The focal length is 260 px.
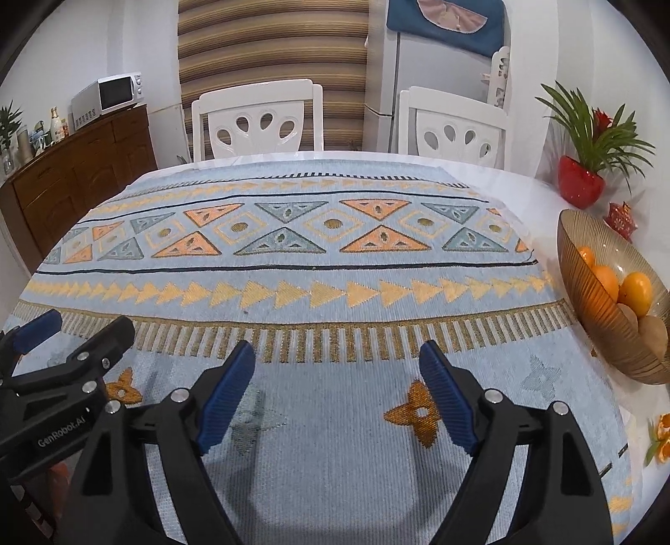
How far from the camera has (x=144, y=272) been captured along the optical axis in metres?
0.209

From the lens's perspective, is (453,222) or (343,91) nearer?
(453,222)

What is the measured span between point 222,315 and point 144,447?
114 mm

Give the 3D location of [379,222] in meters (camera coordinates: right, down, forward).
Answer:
(0.046, -0.057, 0.268)

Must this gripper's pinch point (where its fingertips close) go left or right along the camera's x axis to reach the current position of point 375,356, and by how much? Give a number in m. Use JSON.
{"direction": "right", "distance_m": 0.024}

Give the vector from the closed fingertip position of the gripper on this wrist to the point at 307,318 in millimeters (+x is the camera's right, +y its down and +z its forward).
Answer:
(-21, -7, 50)

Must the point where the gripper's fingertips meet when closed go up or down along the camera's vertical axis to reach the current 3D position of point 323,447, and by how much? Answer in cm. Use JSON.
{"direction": "down", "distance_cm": 5.3}

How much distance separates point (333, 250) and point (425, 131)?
0.544m

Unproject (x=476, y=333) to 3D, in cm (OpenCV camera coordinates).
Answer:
(10.5, 4.2, 16.8)

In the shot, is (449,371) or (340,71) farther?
(340,71)

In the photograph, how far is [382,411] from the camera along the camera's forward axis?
0.429 feet

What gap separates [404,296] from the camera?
0.196 metres

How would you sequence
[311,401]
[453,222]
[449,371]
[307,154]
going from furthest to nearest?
[307,154] → [453,222] → [311,401] → [449,371]

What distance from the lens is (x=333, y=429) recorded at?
123 mm

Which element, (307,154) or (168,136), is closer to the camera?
(307,154)

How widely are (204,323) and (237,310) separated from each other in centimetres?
2.8

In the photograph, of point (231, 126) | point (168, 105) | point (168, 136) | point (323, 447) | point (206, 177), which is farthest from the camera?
point (168, 136)

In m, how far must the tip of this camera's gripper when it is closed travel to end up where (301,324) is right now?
0.052

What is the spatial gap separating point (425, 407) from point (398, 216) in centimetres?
20.3

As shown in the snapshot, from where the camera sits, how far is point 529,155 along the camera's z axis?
0.555 meters

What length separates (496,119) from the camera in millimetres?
535

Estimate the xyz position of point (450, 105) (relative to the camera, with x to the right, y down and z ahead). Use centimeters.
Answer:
(30.6, -45.5, 52.5)

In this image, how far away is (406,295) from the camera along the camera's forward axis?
0.197m

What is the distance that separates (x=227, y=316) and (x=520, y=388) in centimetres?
21.7

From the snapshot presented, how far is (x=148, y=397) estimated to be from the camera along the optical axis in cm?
12.4

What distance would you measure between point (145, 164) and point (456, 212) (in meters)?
1.856

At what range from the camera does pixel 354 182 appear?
0.331 meters
